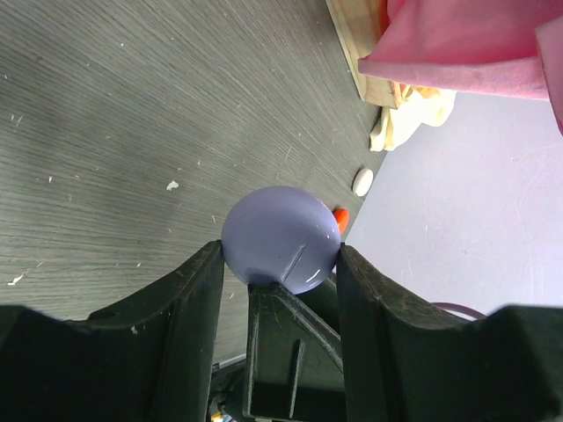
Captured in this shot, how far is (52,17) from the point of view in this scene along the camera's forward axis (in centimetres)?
14.7

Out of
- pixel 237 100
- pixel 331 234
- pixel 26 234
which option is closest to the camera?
pixel 331 234

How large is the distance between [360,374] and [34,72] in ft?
0.579

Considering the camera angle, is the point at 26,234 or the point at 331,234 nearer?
the point at 331,234

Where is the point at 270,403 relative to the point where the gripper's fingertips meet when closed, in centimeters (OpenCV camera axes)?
(-0.3, 7.9, 2.3)

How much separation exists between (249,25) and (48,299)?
0.221 m

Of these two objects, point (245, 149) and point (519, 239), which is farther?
point (519, 239)

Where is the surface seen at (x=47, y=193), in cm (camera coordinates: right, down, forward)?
(-12.0, -0.9, 17.5)

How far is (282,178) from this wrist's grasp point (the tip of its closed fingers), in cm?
23.5

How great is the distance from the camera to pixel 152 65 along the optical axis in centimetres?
19.5

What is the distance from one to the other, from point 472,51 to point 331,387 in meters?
0.225

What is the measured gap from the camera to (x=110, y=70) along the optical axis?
0.579 ft

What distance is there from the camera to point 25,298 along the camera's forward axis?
0.187 meters

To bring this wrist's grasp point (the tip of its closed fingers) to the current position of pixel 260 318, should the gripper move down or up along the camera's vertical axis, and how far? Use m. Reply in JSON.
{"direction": "down", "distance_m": 0.028}

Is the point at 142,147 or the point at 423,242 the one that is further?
the point at 423,242

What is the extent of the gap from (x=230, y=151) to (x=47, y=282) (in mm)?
156

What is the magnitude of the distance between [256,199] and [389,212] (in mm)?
640

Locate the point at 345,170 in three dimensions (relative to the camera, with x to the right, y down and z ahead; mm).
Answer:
(99, -64, 536)

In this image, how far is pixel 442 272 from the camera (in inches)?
26.29

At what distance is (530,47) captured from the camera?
0.206 meters

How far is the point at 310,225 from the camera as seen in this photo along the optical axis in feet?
0.427

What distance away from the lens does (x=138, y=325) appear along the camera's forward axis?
2.34 inches

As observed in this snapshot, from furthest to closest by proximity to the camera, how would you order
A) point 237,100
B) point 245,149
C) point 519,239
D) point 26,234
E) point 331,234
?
point 519,239
point 245,149
point 237,100
point 26,234
point 331,234

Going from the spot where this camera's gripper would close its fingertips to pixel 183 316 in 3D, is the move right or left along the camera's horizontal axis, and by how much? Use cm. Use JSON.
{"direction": "left", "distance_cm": 2.1}

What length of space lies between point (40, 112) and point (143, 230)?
0.337 feet

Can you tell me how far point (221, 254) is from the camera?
134mm

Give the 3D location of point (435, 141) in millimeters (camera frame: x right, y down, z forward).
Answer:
(320, -147, 717)
